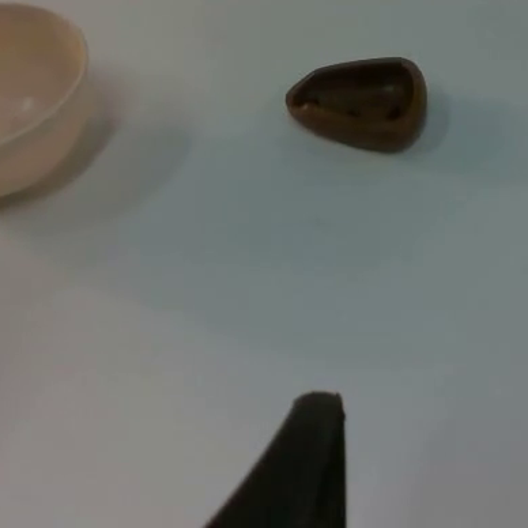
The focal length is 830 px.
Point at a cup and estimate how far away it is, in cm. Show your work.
Pixel: (359, 101)
Edge pixels: (286, 105), (426, 105)
Size in pixels = 426 - 286 = 140 px
Actual size ~ 9.4 cm
Distance from the camera = focal length * actual size / size in pixels = 830 * 9.4 / 140 = 55.7 cm
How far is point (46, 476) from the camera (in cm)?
40.6
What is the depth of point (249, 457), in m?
0.41
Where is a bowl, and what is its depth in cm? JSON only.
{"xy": [6, 100], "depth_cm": 57.6}
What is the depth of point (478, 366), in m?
0.44
